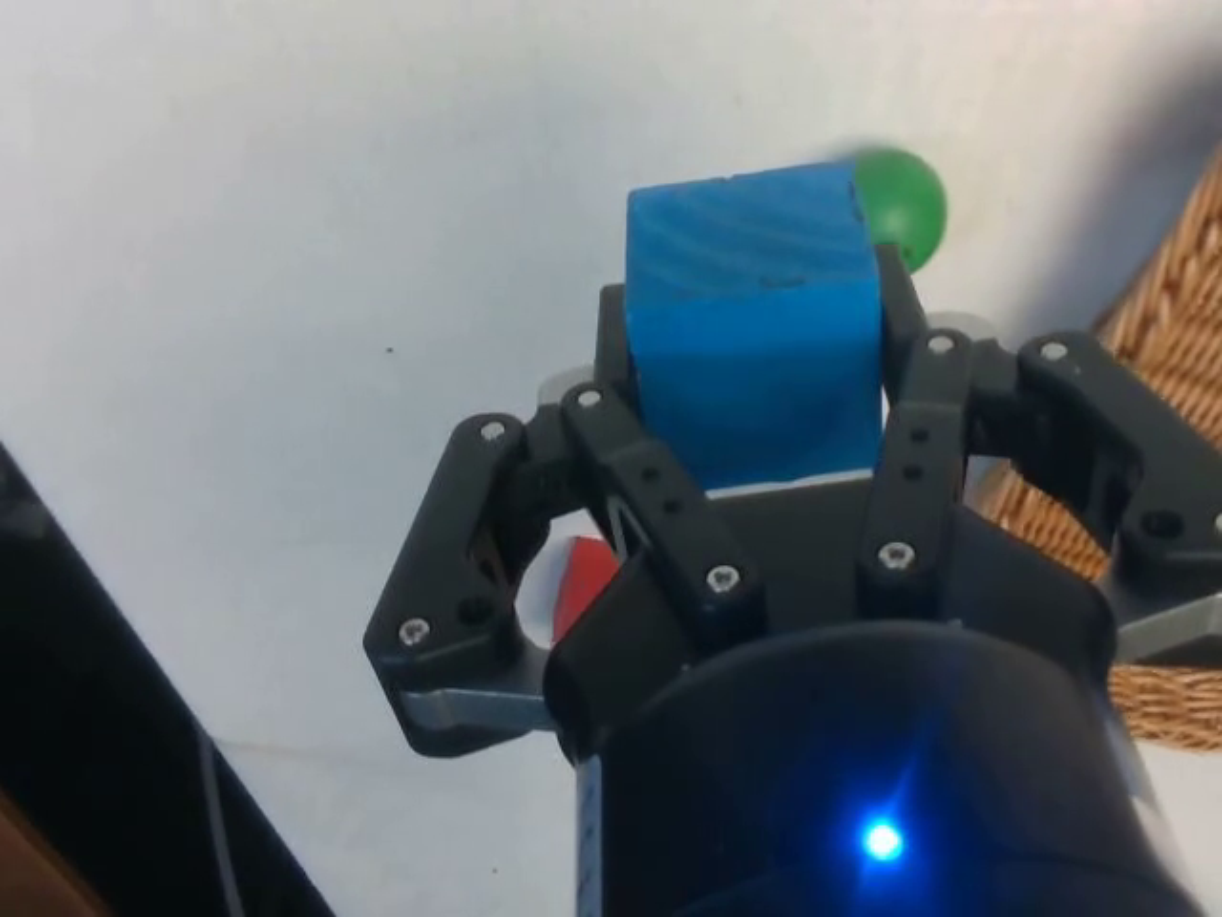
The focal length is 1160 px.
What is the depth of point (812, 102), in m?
0.388
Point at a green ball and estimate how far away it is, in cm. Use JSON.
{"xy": [902, 195], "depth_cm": 37.1}
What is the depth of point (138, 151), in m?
0.410
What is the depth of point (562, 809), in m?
0.688
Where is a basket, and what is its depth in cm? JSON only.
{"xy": [1165, 325], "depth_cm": 36.9}
